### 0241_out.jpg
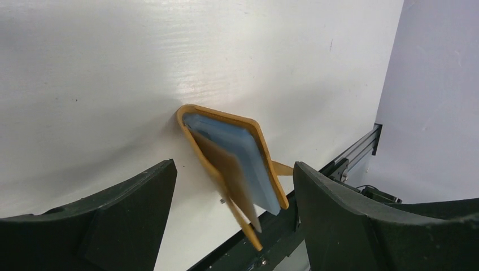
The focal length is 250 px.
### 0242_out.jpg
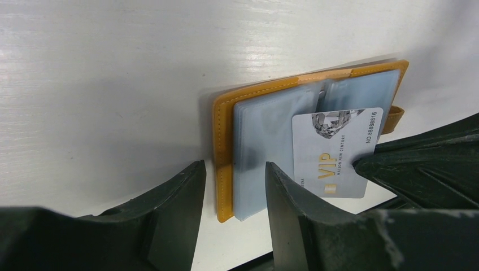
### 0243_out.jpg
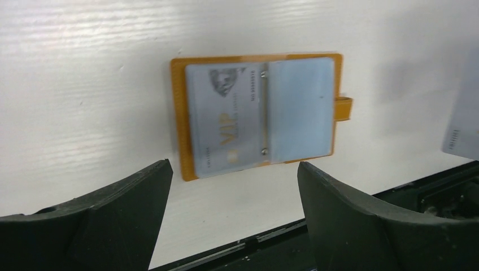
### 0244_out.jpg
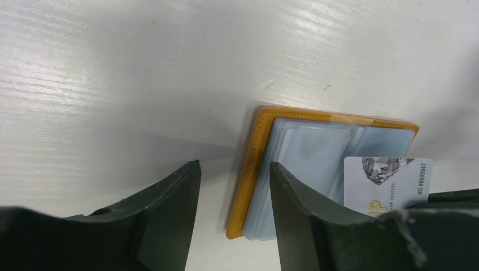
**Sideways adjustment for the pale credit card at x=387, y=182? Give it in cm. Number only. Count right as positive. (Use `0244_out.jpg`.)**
+10.7

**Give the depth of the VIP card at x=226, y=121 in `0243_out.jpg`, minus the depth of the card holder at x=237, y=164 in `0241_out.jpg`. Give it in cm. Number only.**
3.7

